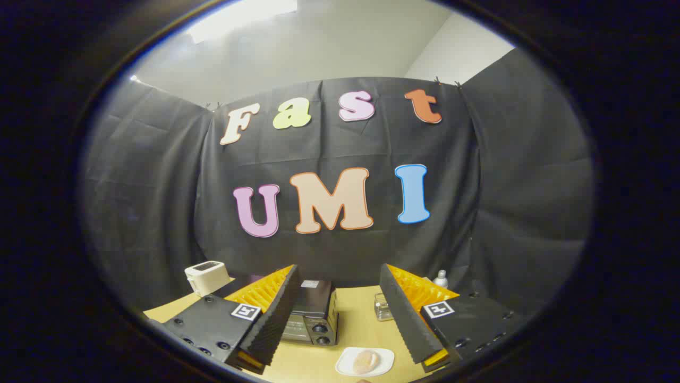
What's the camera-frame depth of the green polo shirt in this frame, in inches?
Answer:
not in frame
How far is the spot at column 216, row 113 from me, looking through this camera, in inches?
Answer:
36.9 inches
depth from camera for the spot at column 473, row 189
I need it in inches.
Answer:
28.7 inches
